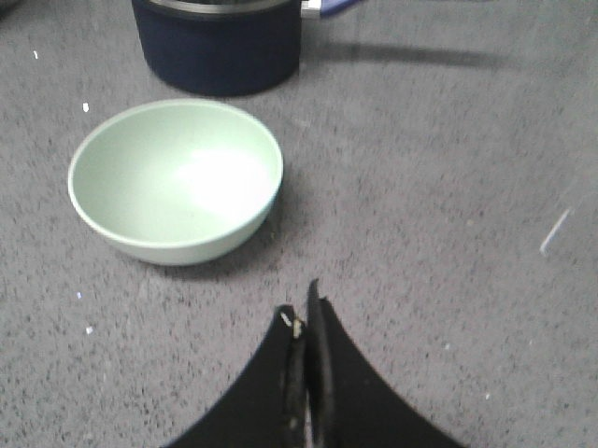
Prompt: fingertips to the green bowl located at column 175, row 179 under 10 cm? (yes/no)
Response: no

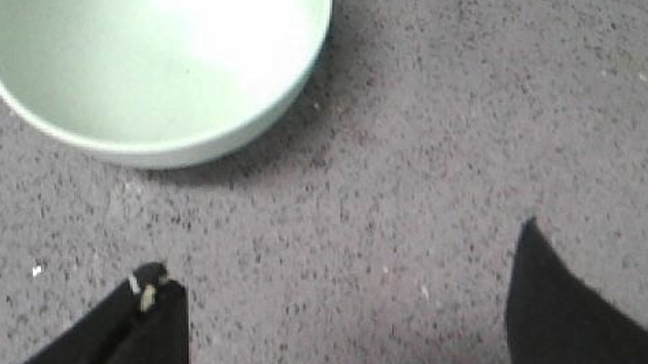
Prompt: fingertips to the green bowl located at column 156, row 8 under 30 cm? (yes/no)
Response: yes

